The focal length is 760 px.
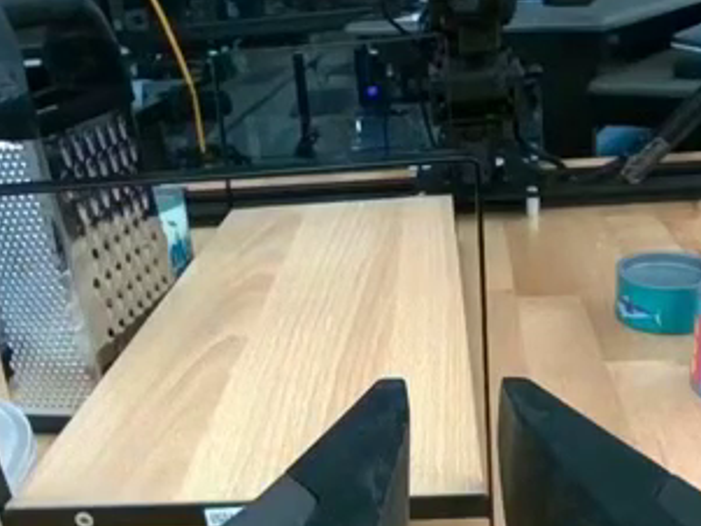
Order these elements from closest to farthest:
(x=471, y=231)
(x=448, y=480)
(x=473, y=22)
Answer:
(x=448, y=480) < (x=473, y=22) < (x=471, y=231)

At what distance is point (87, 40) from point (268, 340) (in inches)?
8.12

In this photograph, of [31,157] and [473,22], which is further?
[473,22]

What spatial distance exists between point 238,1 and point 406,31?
3074 millimetres

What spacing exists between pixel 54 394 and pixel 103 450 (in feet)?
0.304

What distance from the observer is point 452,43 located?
1.908 ft

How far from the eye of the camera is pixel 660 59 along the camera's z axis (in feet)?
3.531

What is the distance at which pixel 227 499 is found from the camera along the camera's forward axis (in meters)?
0.325

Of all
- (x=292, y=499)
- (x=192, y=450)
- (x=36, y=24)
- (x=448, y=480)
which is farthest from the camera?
(x=36, y=24)

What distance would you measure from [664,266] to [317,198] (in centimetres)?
40.9

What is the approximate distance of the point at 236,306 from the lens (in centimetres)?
50.6

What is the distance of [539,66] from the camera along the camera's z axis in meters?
1.029

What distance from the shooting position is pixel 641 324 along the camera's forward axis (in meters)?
0.492

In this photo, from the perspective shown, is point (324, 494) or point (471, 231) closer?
point (324, 494)

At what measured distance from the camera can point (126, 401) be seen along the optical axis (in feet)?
1.343

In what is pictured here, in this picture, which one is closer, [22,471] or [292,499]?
[292,499]

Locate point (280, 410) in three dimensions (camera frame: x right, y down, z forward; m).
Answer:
(-0.035, 0.076, 0.385)

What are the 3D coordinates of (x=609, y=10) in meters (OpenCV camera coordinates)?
(0.381, -0.372, 1.099)

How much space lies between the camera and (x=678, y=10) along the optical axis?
1.149m

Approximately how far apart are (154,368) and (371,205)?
0.983 feet

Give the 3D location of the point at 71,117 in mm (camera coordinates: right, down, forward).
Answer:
(-151, -79, 416)

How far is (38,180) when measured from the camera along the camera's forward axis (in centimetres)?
39.8

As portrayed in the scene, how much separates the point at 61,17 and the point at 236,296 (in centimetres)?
20.4
